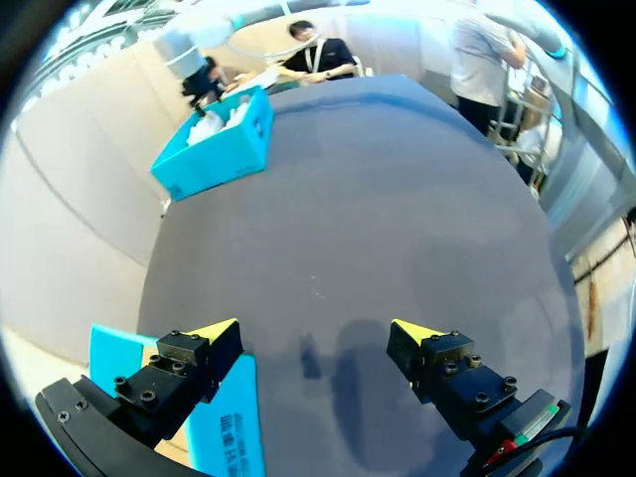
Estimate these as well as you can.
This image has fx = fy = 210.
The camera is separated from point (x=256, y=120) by 46.9 centimeters.
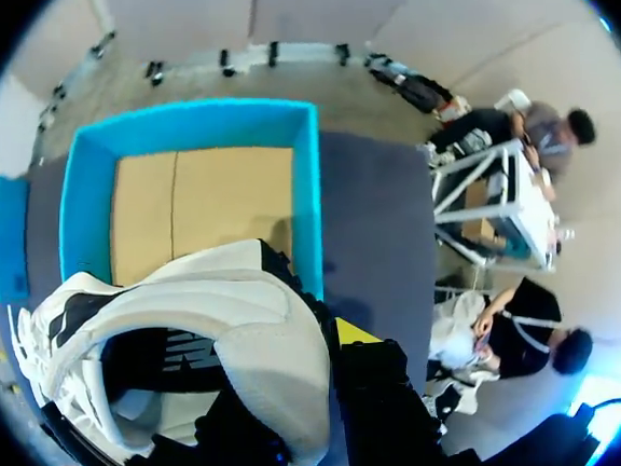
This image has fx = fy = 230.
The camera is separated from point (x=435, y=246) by 46.4 centimeters.
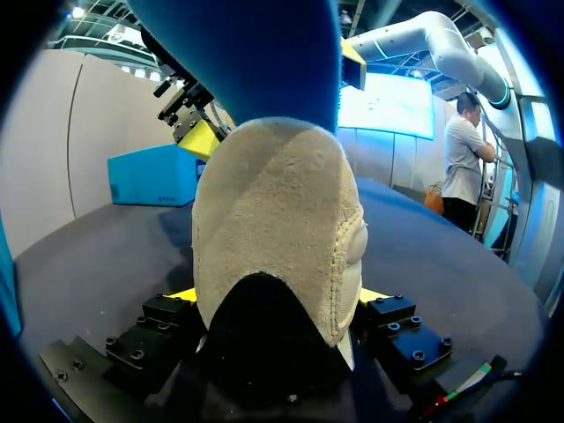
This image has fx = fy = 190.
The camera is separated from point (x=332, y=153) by 6.1 centimeters.
